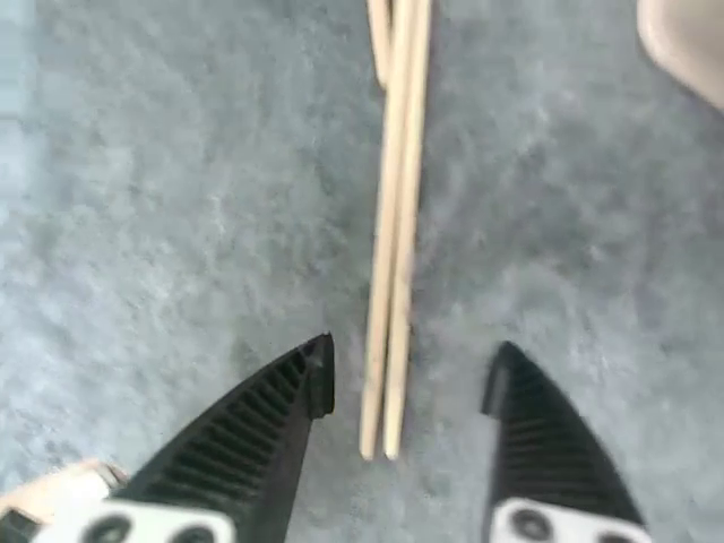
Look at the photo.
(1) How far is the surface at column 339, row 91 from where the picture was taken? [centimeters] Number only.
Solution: 16.3
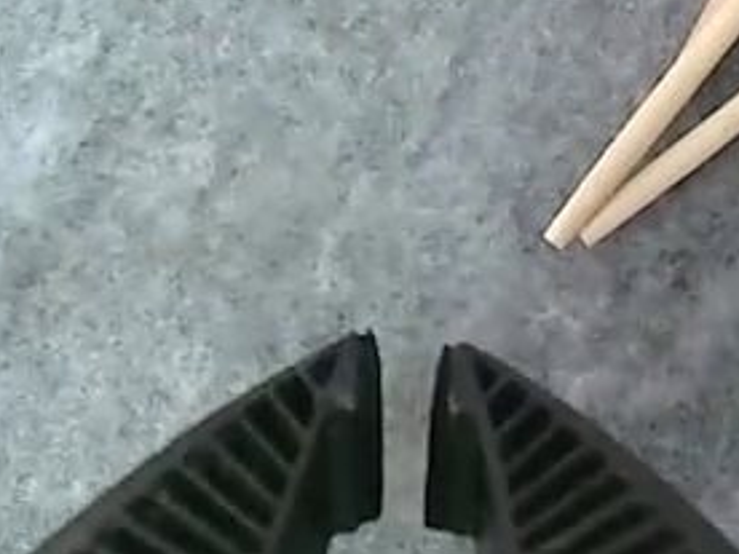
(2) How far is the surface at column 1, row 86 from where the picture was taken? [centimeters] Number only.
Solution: 27.3
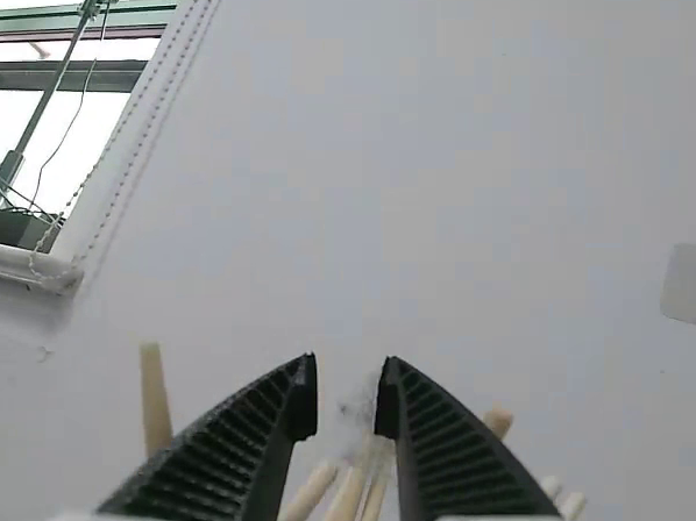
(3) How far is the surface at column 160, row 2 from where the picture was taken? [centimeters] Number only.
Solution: 95.6
